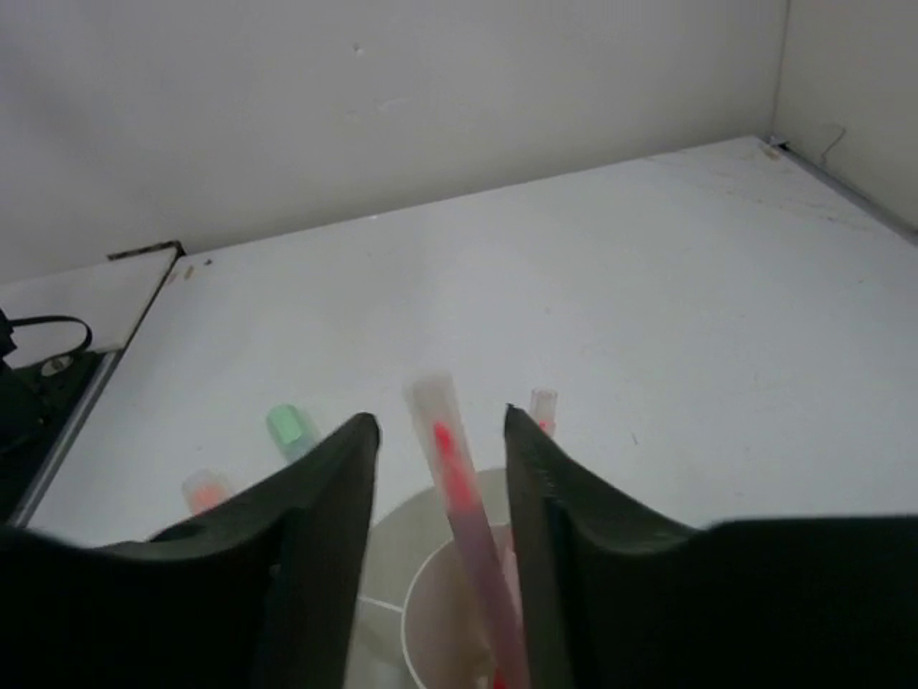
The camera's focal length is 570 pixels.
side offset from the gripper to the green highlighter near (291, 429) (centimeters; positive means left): 11.3
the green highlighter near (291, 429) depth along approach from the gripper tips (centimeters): 13.1
